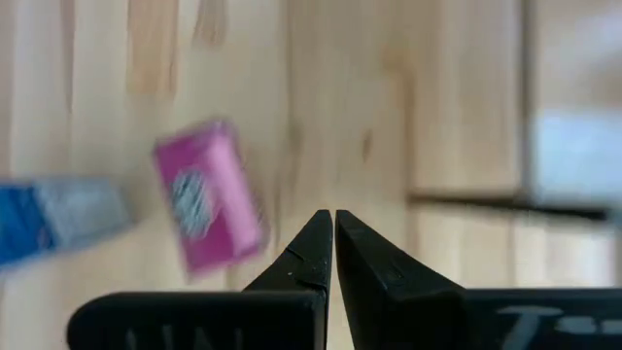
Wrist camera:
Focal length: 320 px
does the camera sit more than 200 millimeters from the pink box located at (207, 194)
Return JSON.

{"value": false}

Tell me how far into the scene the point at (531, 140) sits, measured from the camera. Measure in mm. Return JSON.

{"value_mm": 154}

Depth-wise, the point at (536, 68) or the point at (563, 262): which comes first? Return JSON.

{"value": "point at (536, 68)"}

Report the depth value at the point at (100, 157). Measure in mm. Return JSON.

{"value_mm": 269}

